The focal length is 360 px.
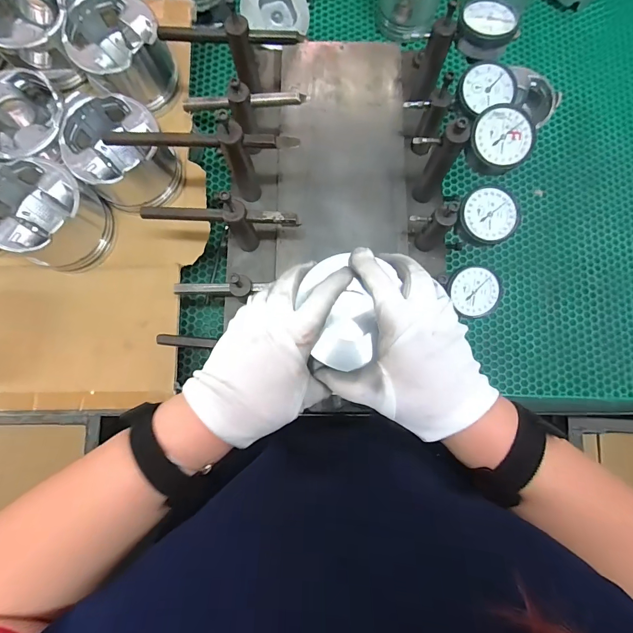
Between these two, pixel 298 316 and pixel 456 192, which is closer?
pixel 298 316

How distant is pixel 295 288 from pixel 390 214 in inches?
7.07

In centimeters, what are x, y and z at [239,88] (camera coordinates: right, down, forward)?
(-7.5, -22.0, 35.0)

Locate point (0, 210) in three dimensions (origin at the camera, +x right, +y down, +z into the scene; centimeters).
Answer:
(-34.3, -11.5, 39.2)

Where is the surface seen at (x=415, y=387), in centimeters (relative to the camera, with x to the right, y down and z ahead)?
(7.2, 5.2, 26.4)

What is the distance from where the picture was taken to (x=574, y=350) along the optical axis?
56.1 centimetres

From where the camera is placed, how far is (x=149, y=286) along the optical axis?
43.5cm

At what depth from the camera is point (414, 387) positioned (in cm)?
26.5

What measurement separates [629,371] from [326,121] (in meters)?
0.59

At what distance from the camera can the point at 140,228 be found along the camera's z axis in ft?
1.43

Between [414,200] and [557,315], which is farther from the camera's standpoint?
[557,315]

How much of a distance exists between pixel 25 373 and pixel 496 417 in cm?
49.9

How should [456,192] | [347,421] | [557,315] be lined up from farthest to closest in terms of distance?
[557,315], [456,192], [347,421]

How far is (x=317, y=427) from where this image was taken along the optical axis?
0.31 metres

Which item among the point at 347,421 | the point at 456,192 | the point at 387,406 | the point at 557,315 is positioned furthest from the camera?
the point at 557,315

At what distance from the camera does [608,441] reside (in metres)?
2.09

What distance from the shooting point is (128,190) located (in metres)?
0.42

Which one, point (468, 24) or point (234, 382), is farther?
point (468, 24)

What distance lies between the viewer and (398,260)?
303 millimetres

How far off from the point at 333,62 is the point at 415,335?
38.1cm

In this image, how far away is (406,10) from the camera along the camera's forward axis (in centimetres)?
55.5

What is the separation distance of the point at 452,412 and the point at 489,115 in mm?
257

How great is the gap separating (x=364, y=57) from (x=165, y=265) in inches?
14.00
